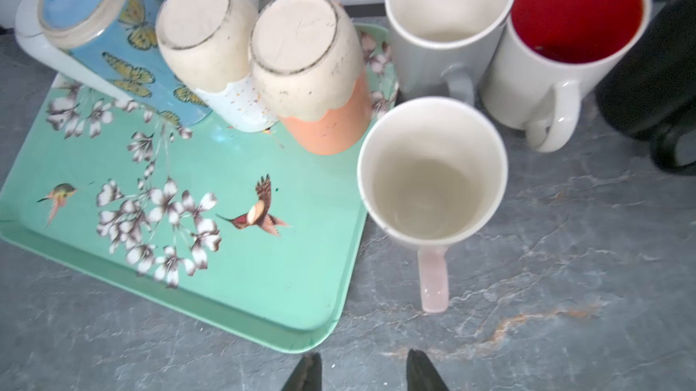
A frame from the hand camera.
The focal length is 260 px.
Input: Would a sideways shift to the camera's right take the gripper toward or away from the blue butterfly mug?
Output: Away from.
Input: If the robot kept only the left half of the image, would the part of the green flowered tray located at (135, 183) still be visible?
Output: Yes.
Input: Relative to the gripper in the camera image, which side does the blue butterfly mug occupy, left or right?
Output: Left.
